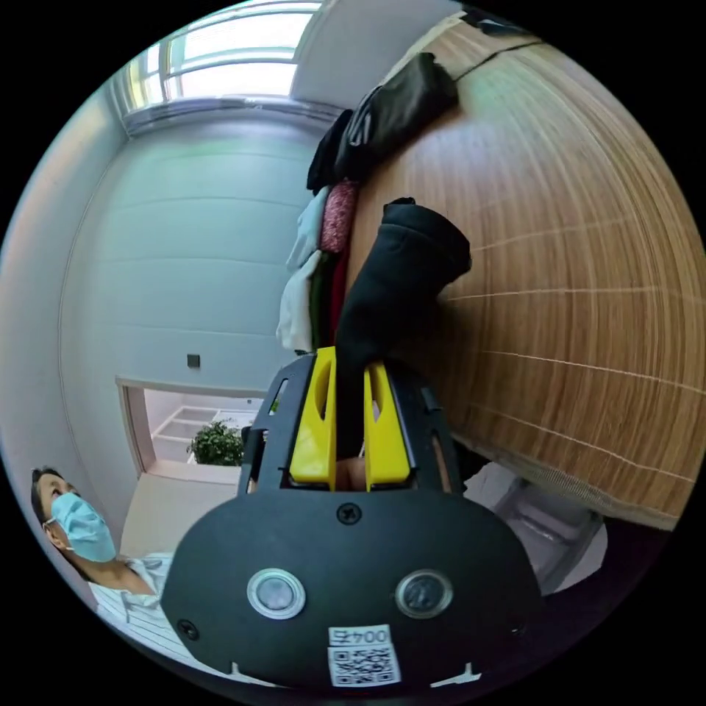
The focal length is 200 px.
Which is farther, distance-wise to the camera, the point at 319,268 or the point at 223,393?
the point at 223,393

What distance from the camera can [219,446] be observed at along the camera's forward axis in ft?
6.48

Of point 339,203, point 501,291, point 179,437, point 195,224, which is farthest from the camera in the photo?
point 179,437

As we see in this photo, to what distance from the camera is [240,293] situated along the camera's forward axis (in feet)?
4.50

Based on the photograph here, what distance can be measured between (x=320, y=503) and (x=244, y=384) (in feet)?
5.45

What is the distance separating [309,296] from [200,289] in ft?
3.93

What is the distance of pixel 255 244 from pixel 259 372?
1.01 m

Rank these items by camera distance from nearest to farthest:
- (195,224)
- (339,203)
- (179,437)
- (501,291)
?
1. (501,291)
2. (339,203)
3. (195,224)
4. (179,437)

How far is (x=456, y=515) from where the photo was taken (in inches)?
1.63

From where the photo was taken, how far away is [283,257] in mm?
1454

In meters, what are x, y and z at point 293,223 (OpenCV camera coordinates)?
(-0.486, -1.105, 1.431)

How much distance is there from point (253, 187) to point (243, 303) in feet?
3.39

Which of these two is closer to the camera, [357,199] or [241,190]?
[357,199]

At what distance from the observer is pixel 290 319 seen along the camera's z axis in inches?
29.70

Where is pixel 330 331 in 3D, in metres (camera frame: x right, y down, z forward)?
(-0.082, -0.098, 0.734)

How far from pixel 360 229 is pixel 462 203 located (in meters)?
0.47

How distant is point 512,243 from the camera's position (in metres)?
0.17

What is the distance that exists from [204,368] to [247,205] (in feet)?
4.43

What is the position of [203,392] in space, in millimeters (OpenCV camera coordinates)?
(-1152, 260, 1320)

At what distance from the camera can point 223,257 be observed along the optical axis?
127.8cm

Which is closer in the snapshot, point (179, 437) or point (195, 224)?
point (195, 224)

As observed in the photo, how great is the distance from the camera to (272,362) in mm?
1533

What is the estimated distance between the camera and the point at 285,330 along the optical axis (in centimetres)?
81.4
